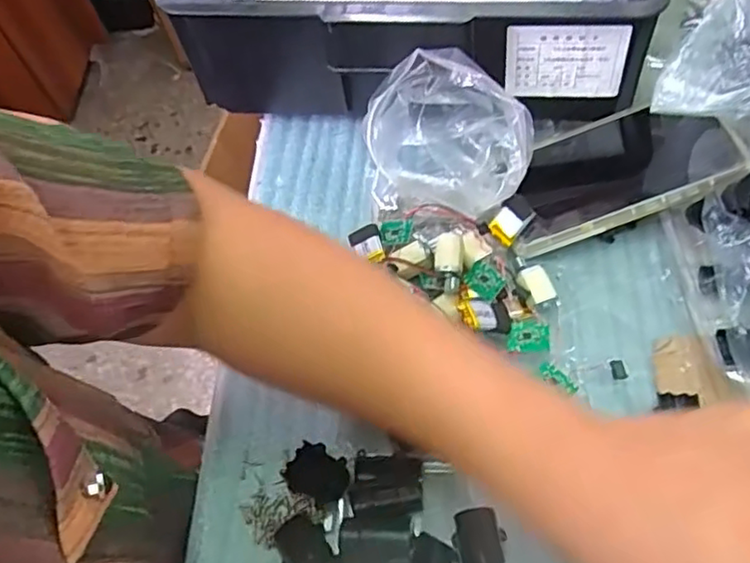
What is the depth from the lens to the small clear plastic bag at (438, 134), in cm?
42.6
